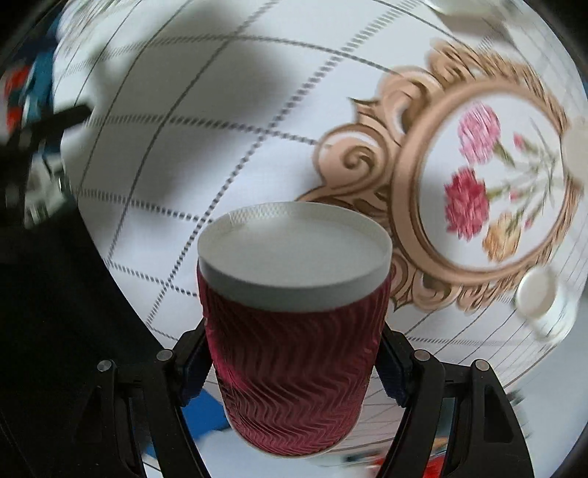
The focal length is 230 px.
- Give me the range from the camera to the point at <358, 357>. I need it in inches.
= 2.6
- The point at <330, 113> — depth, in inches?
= 3.1
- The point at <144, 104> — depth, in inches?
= 2.9
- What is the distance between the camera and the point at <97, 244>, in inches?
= 4.3
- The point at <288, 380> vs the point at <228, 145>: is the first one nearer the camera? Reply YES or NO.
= YES
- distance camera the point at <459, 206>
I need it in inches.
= 3.7
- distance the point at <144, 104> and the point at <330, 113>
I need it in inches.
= 3.4
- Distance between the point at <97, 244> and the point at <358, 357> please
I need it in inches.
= 6.4
